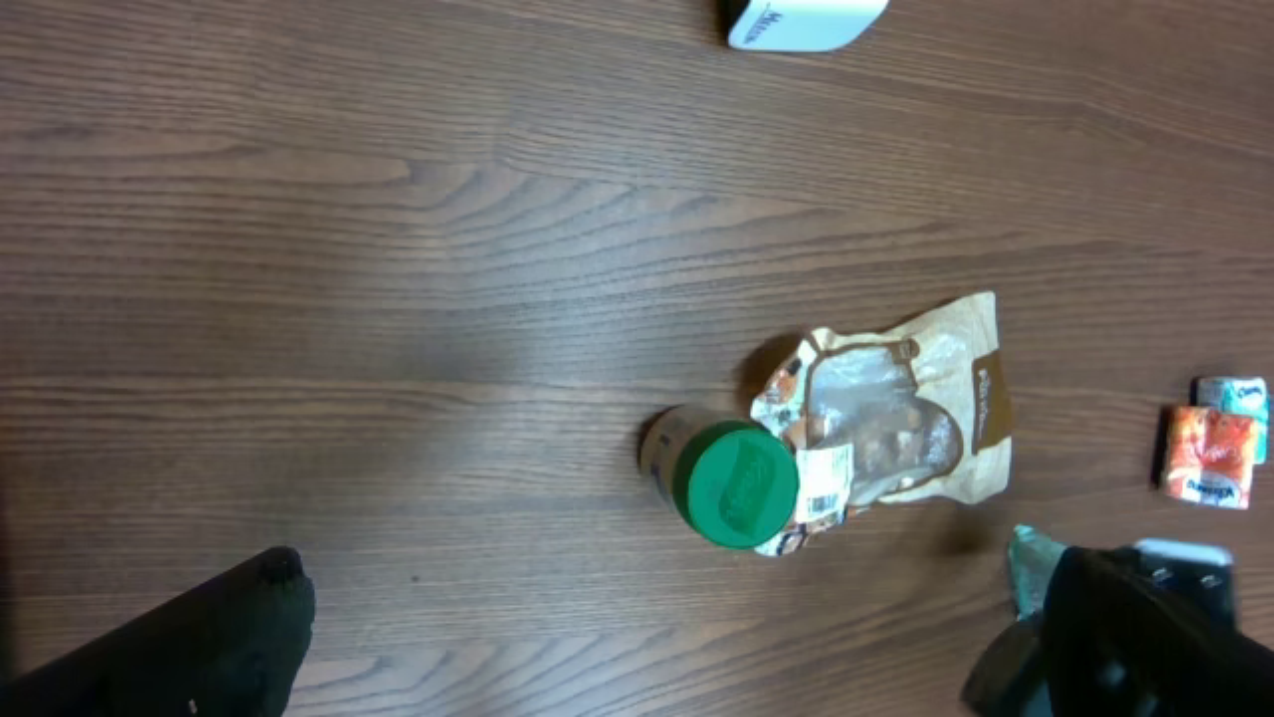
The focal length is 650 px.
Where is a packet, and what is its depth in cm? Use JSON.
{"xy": [886, 407], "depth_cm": 42.9}
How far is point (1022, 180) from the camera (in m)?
0.48
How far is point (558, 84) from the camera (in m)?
0.38
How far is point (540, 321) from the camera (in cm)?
38.5
